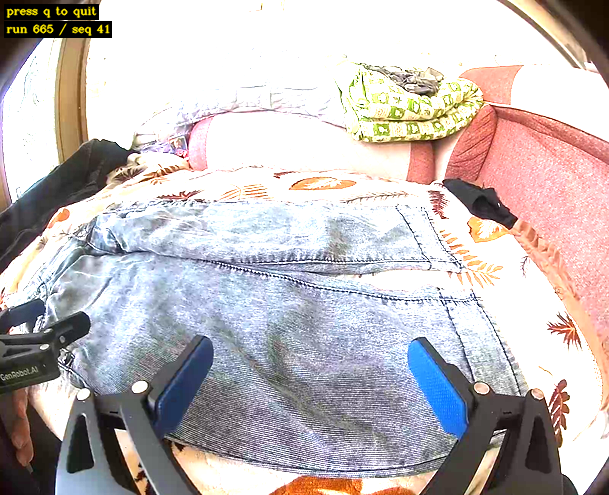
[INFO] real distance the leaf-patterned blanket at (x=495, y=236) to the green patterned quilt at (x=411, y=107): 36.9 cm
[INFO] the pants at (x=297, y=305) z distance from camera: 20.3 cm
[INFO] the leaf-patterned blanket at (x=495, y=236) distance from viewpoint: 34.8 cm
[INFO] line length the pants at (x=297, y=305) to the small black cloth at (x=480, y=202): 50.3 cm
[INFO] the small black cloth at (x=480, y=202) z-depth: 42.4 cm
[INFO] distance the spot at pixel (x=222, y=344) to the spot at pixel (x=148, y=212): 23.0 cm
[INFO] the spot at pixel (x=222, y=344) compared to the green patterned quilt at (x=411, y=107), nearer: the spot at pixel (x=222, y=344)
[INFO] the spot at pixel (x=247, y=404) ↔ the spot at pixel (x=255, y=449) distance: 3.2 cm
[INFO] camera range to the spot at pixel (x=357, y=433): 11.7 cm
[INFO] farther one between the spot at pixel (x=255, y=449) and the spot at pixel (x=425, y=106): the spot at pixel (x=425, y=106)
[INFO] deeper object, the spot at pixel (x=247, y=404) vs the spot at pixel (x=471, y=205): the spot at pixel (x=471, y=205)
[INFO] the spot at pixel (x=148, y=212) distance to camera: 26.4 cm
